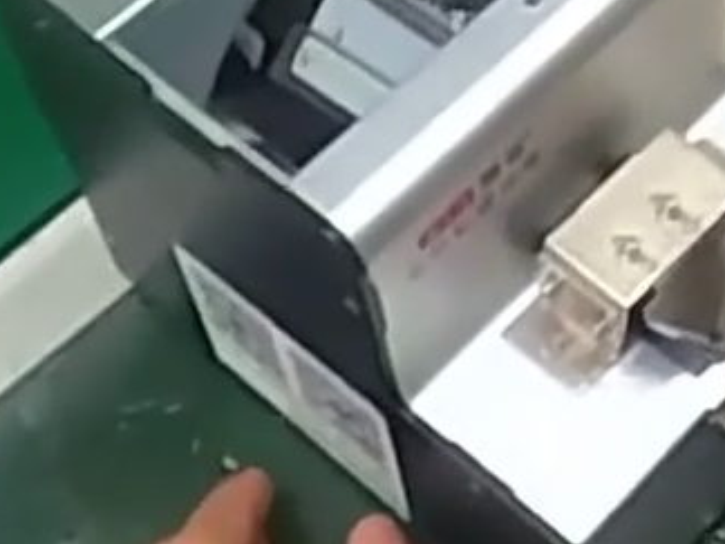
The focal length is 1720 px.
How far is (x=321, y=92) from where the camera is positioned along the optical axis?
1.319 ft

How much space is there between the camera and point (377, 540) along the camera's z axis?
43.3cm

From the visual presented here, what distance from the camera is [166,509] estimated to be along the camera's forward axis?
477 millimetres

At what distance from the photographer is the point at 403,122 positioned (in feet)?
1.178

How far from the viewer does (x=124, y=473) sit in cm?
48.3

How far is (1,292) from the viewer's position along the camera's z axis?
520mm

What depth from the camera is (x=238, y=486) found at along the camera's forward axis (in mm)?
442

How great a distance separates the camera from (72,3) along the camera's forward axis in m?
0.386

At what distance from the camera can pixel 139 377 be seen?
498 millimetres
